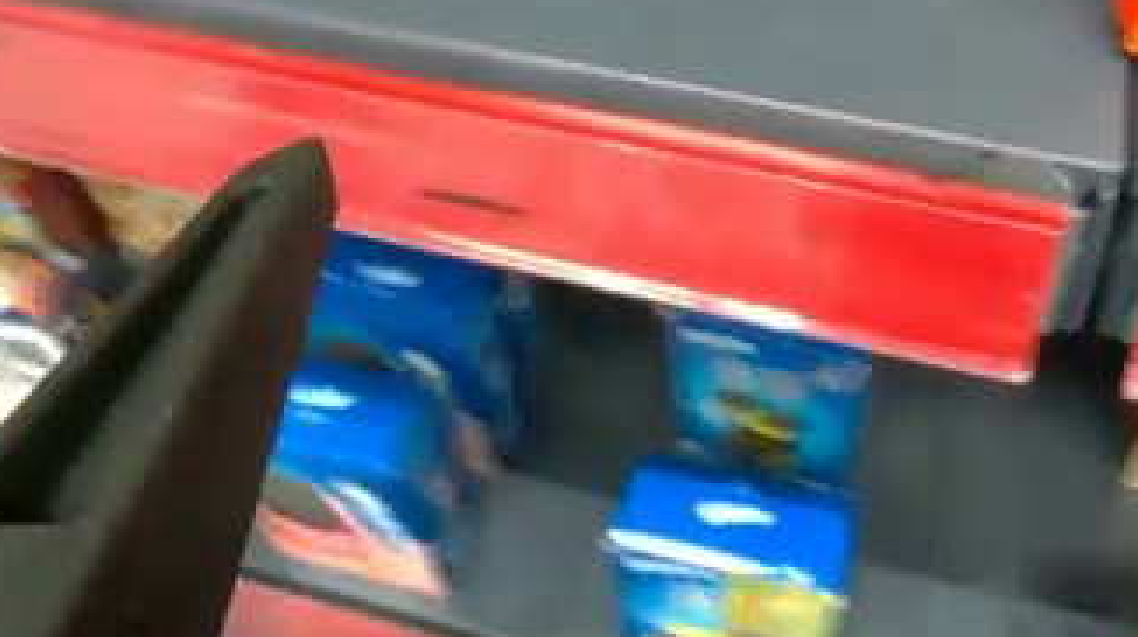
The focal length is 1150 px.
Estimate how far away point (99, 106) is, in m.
0.276
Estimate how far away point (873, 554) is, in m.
0.597
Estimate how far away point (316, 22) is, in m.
0.260
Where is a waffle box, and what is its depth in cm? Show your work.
Location: (730, 544)
Opposite edges: (611, 552), (844, 597)
Size in the image = √((844 − 611)² + (597 − 552)²) = 237 px
Actual size ≈ 9.9 cm
Distance from the camera = focal length × actual size / size in the image = 1150 × 9.9 / 237 = 48.0 cm
